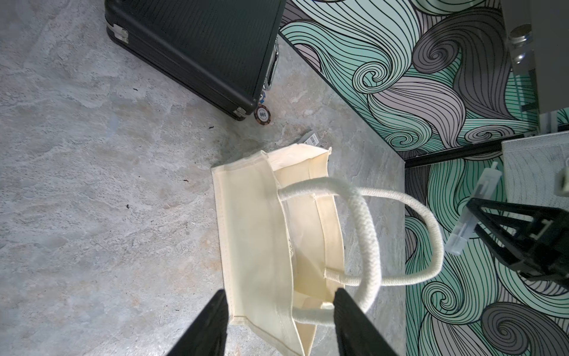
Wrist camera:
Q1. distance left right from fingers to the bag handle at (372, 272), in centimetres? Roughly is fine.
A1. 5 right

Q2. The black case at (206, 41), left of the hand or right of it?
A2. left

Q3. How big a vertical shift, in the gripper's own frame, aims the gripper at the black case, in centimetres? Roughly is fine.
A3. 13 up

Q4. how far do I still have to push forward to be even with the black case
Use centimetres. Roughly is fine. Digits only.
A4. 29

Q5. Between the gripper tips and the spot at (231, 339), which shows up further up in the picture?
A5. the gripper tips

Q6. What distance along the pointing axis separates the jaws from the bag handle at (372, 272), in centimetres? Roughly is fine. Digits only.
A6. 2

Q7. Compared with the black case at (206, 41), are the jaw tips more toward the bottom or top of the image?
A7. bottom

